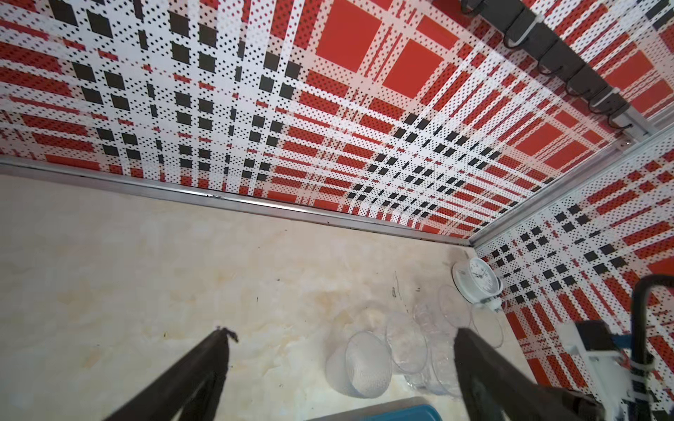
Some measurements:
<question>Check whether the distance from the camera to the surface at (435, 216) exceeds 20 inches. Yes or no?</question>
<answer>Yes</answer>
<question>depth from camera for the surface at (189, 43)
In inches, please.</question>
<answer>11.9</answer>
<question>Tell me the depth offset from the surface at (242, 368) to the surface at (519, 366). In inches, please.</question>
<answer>9.5</answer>
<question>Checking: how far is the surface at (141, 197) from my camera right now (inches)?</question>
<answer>16.4</answer>
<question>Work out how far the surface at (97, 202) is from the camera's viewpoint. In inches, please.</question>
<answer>15.0</answer>
